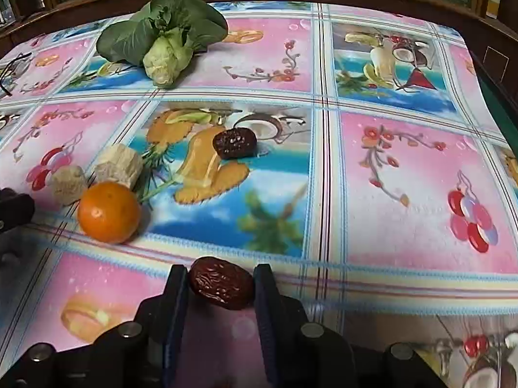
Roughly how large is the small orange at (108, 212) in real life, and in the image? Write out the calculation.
Real span ≈ 2.8 cm
Edge pixels: (99, 241), (119, 183)
Apparent span = √((119 − 99)² + (241 − 183)²) = 61 px
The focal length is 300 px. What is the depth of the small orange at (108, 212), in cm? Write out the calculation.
Depth = focal length × real span ÷ apparent span = 300 × 2.8 ÷ 61 = 13.8 cm
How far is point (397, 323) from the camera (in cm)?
10.1
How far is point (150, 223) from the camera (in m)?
0.149
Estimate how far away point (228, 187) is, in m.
0.159
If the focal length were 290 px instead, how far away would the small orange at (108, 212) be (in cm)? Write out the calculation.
Depth = focal length × real span ÷ apparent span = 290 × 2.8 ÷ 61 = 13.3 cm
